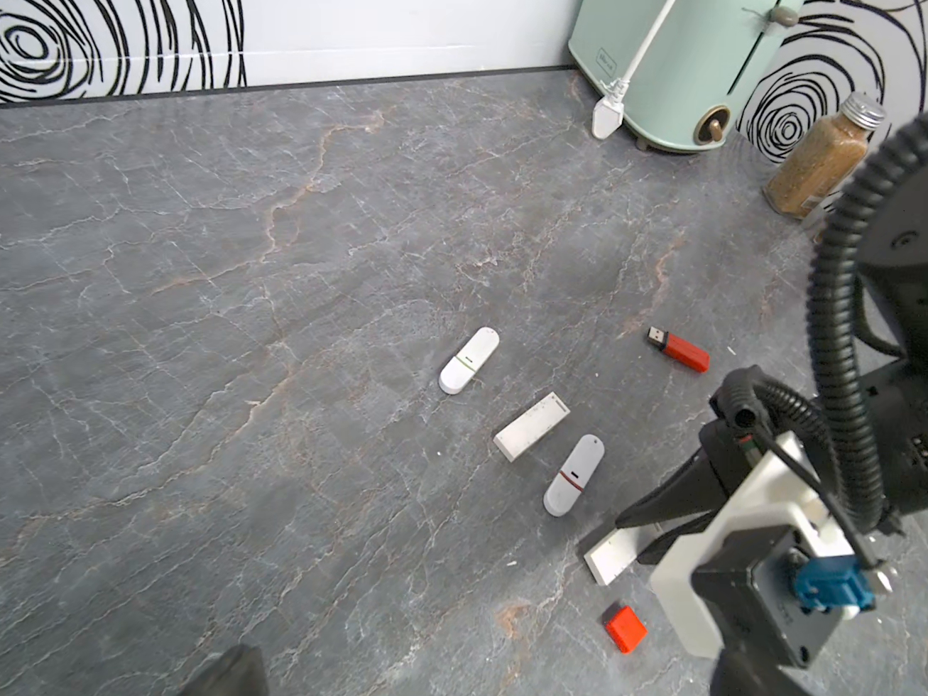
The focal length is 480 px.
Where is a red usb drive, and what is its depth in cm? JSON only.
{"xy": [680, 349], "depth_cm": 37.9}
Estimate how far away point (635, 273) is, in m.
0.43
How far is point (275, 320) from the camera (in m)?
0.30
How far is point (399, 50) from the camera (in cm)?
49.6
